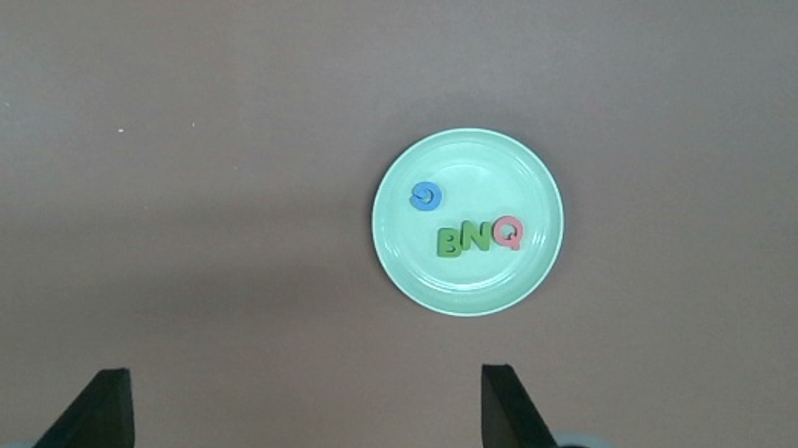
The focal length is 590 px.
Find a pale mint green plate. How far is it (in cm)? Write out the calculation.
Location: (468, 285)
Opposite edges: (372, 222), (563, 222)
Size in the image = 563 - 372 = 191 px
Actual size: about 19.7 cm
Distance = focal length * actual size / size in the image = 590 * 19.7 / 191 = 60.9 cm
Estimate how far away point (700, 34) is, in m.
0.611
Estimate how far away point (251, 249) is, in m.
0.652
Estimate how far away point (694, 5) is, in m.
0.610
